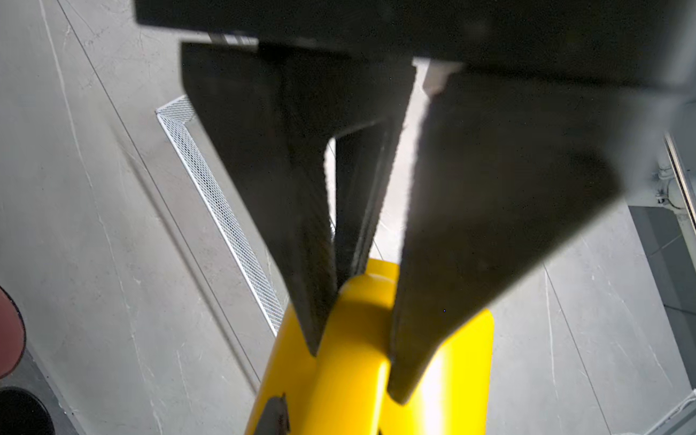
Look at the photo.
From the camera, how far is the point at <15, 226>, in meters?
About 0.450 meters from the camera.
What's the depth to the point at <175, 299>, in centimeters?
About 51.1 centimeters.
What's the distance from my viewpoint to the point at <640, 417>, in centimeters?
That's 75.3 centimeters.
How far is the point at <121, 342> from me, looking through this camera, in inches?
Roughly 19.4 inches.
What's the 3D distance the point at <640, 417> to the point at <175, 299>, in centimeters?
I get 88.7 centimeters.
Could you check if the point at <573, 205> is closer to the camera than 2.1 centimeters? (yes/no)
No
